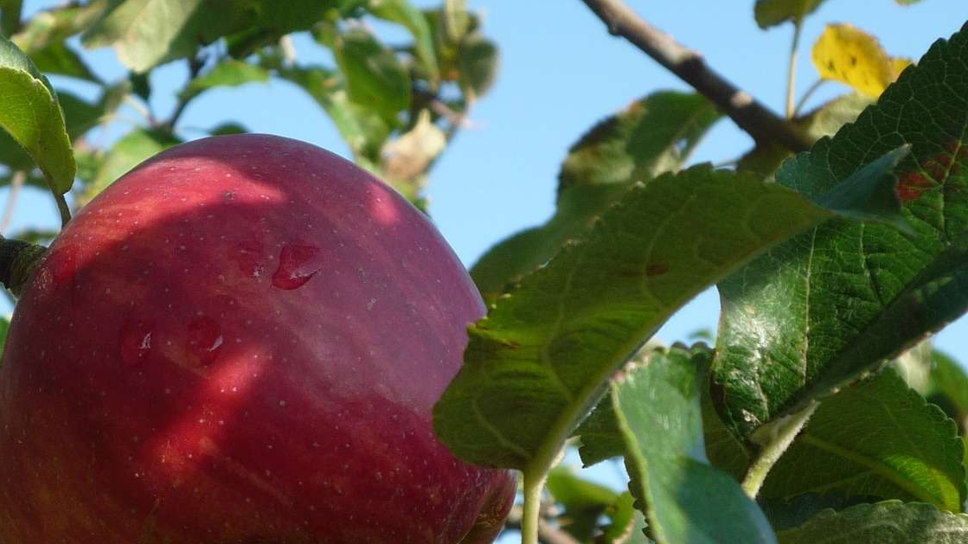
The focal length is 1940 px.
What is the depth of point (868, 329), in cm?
24.6
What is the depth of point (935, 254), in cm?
24.3
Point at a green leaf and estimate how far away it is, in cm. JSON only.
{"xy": [603, 308], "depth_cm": 22.6}
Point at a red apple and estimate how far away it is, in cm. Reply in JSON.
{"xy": [238, 385], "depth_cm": 24.3}
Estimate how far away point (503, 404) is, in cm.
23.3
